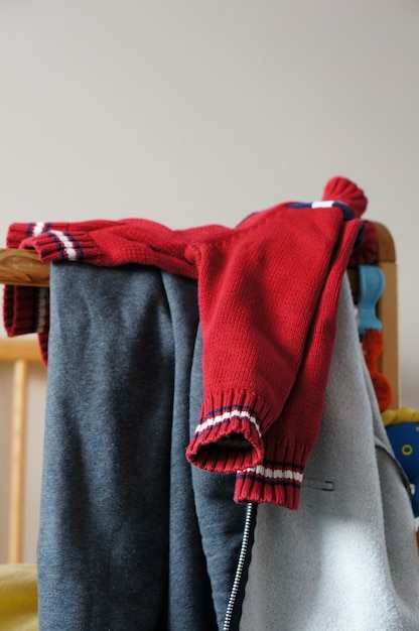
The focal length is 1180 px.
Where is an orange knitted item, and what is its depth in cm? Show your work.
Position in the image: (372, 367)
Edge pixels: (369, 329), (385, 409)
Apparent span = sqrt((385 - 369)**2 + (409 - 329)**2) = 82 px
Real span ~ 9.5 cm
Distance = focal length * real span / apparent span = 1180 * 9.5 / 82 = 136.7 cm
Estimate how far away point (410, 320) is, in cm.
185.7
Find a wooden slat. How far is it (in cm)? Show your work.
Position in the image: (18, 462)
Edge pixels: (14, 562), (20, 359)
Apparent span = sqrt((20 - 14)**2 + (562 - 359)**2) = 203 px
Real span ~ 29.6 cm
Distance = focal length * real span / apparent span = 1180 * 29.6 / 203 = 172.1 cm
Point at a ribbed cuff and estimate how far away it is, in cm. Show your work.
Position in the image: (230, 432)
Edge pixels: (204, 469), (255, 395)
Apparent span = sqrt((255 - 204)**2 + (469 - 395)**2) = 90 px
Real span ~ 8.0 cm
Distance = focal length * real span / apparent span = 1180 * 8.0 / 90 = 104.9 cm
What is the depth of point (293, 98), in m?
1.889
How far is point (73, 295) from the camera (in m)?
1.211
